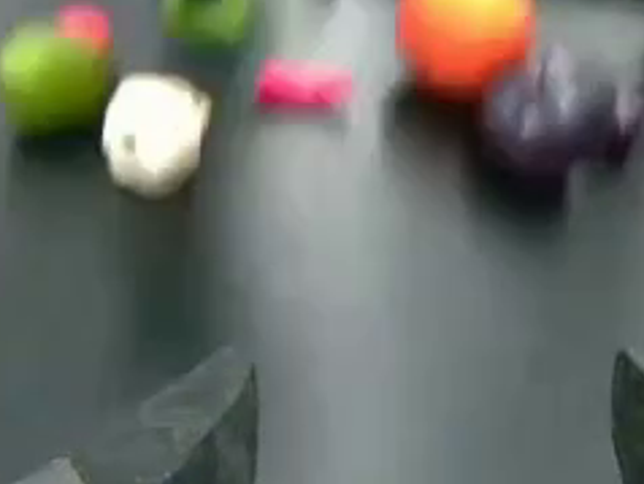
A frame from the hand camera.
How far is the small green fruit at pixel <55, 71> to the orange at pixel <469, 17> (centimeters)?
Answer:
20.5 centimetres
Can I get the width of the small green fruit at pixel <55, 71> (centimeters)?
Answer:
5.0 centimetres
Please tell me the depth of the orange at pixel <469, 17> as seen from the camera. In centimeters, please.
Answer:
44.9 centimetres
